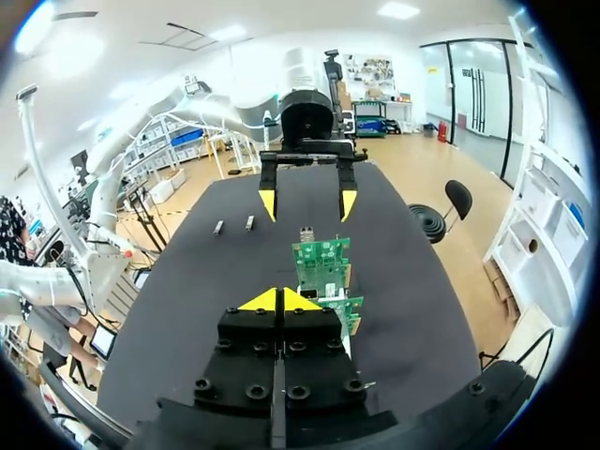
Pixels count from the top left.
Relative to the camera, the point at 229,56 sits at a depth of nine feet.
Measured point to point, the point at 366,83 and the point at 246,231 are thirteen feet apart.
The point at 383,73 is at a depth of nine feet.
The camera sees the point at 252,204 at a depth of two feet.
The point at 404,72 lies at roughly nine feet from the camera.
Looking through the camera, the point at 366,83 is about ten feet away.
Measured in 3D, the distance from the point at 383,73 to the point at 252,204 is fourteen feet.
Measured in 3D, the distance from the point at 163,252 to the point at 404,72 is sixteen feet.
